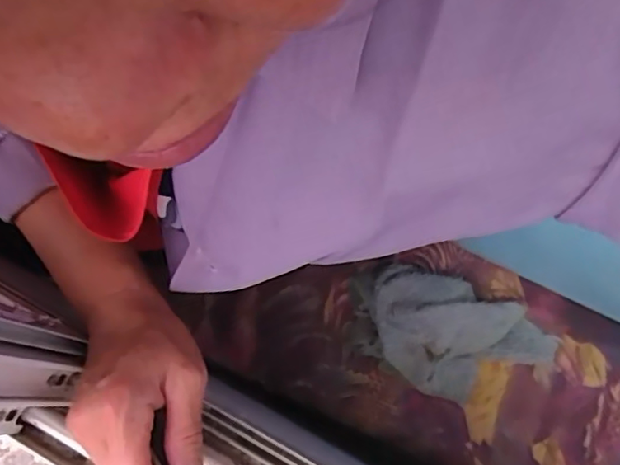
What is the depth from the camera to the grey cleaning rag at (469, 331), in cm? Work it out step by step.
Opposite edges: (370, 311), (553, 366)
Actual span across the view ≈ 21.7 cm
Span in the image = sqrt((553 - 370)^2 + (366 - 311)^2) = 191 px
Focal length ≈ 570 px
Distance from the camera = focal length * actual span / span in the image = 570 * 21.7 / 191 = 64.8 cm
